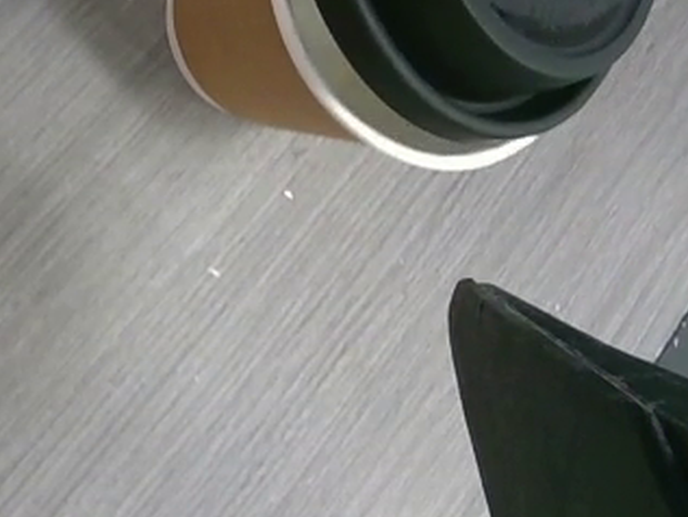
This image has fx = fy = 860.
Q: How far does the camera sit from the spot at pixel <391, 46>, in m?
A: 0.147 meters.
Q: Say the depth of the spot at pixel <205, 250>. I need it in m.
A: 0.257 meters.
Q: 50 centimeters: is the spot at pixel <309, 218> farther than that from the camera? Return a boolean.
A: False
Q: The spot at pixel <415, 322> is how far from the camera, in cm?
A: 30.4 centimeters.
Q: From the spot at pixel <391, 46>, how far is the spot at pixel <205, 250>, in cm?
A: 12.6 centimeters.
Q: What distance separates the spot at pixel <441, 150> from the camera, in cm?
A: 18.1 centimeters.
